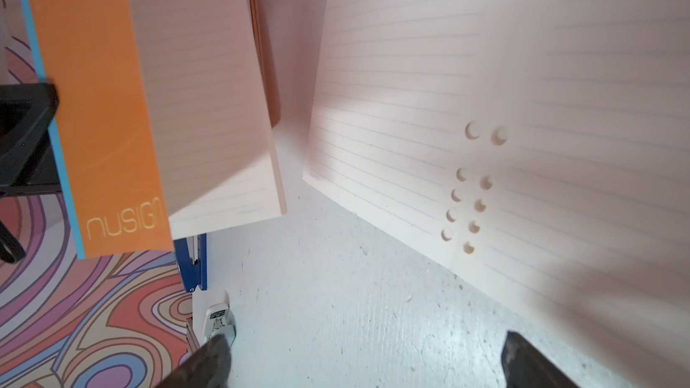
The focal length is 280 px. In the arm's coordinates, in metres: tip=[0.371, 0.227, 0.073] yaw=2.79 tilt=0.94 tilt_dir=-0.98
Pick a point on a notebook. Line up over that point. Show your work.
Notebook: at (139, 30)
Spot straight below the gripper: (463, 306)
Error right in the image ≈ -0.146 m
Error up in the image ≈ 0.142 m
Image right, in the arm's axes = (cos(yaw), sin(yaw)) = (cos(2.79), sin(2.79)) = (-0.939, 0.344)
Image up, in the arm's axes = (-sin(yaw), cos(yaw)) = (-0.344, -0.939)
Move = error right · image right + error up · image up = -0.146 · (-0.939, 0.344) + 0.142 · (-0.344, -0.939) = (0.088, -0.184) m
Goal = tip + move = (0.371, 0.227) + (0.088, -0.184) = (0.459, 0.043) m
Length of the move = √(0.088² + (-0.184)²) = 0.204 m
Already lined up (within 0.02 m)? 0.204 ≥ 0.02, so no
